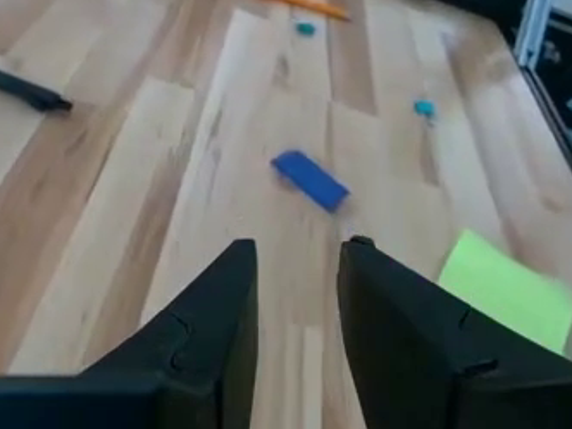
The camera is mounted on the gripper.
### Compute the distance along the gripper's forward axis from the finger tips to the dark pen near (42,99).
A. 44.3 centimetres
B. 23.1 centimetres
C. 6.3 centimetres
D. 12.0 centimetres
B

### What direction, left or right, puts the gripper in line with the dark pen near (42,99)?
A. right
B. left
B

